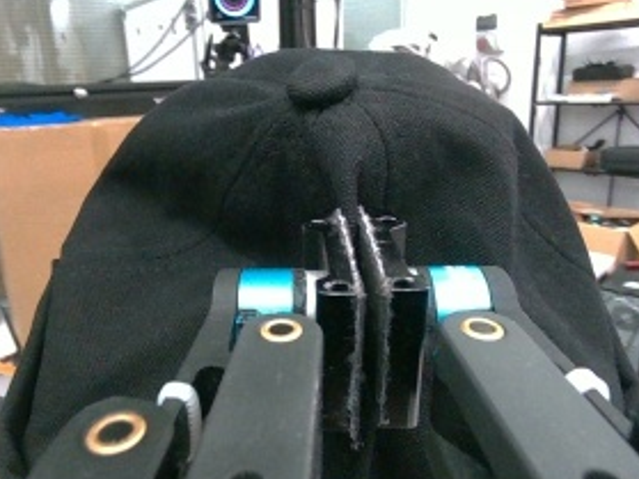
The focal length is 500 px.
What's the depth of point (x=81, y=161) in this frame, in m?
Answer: 1.646
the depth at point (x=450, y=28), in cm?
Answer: 320.5
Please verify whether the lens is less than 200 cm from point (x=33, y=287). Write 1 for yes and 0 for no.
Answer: 1
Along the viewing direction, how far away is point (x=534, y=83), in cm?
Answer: 284.8
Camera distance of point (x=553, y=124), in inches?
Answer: 120.0
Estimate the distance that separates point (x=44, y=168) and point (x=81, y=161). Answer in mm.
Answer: 117
